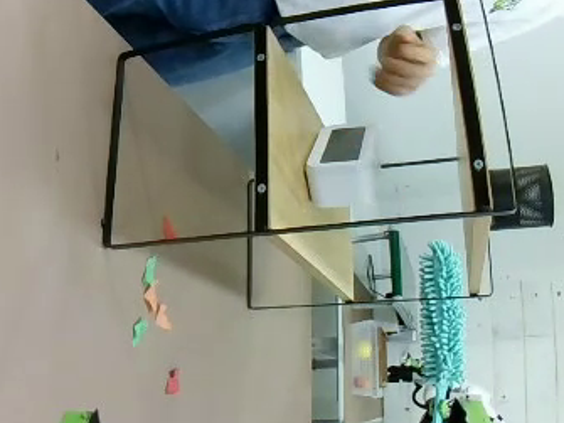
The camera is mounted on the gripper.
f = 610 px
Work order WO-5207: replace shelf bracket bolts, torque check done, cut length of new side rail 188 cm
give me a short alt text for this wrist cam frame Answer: A fluffy teal duster near a wood and black metal shelf unit, seen sideways, with a person standing by it.
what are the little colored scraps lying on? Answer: a plain, light floor
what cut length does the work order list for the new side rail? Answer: It lists 188 cm for the new side rail.
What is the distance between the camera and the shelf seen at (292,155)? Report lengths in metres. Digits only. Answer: 0.576
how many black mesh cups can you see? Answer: just one
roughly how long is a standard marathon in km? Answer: A marathon is about 42.2 km long.
